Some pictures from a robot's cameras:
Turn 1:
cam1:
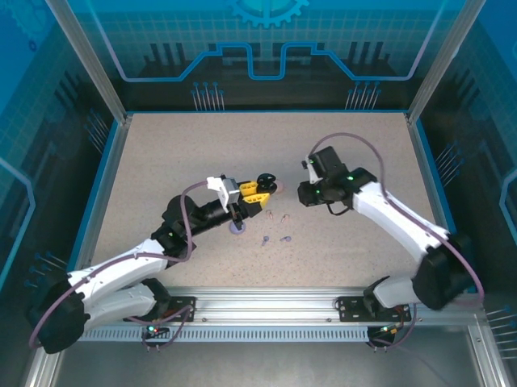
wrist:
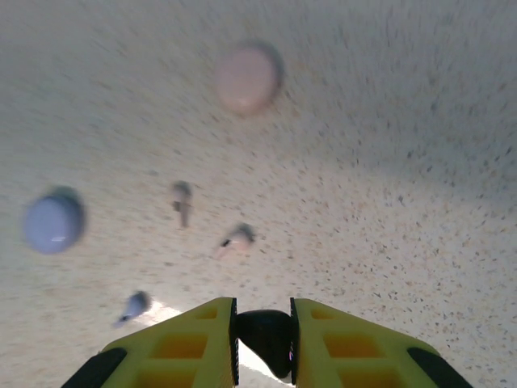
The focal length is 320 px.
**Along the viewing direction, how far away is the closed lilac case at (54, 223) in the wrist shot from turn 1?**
256 millimeters.

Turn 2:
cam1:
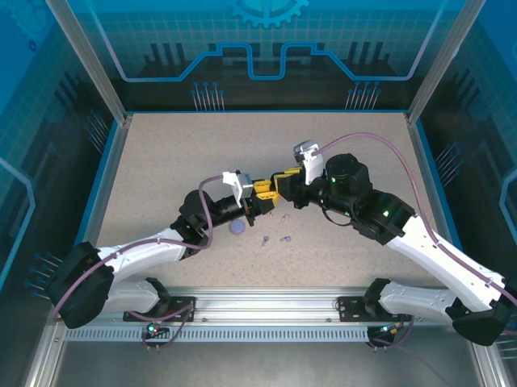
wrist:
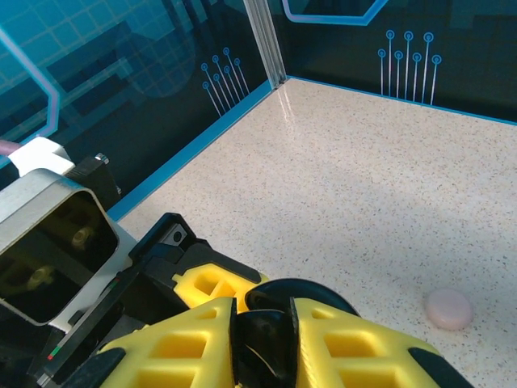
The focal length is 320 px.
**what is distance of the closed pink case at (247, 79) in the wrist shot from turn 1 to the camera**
226 millimeters.

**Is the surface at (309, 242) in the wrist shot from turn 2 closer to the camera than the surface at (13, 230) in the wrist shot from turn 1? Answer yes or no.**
No.

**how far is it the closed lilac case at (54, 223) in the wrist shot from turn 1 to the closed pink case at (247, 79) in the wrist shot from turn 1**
194 millimeters.

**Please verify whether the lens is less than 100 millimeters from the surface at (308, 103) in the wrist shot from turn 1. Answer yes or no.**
No.

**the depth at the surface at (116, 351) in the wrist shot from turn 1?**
62 millimeters.

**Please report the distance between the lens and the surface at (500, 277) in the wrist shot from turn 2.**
388 millimeters.

